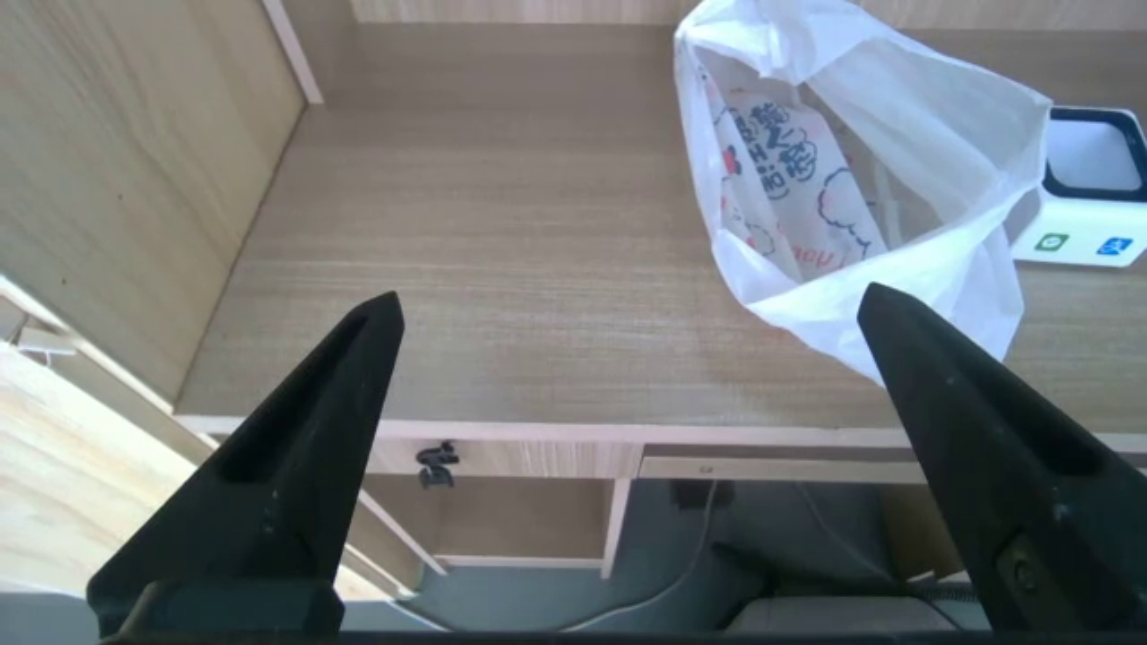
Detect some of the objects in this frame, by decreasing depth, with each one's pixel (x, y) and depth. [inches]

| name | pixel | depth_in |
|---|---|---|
| white plastic bag | [834, 153] | 18.0 |
| black cable clip | [434, 461] | 16.5 |

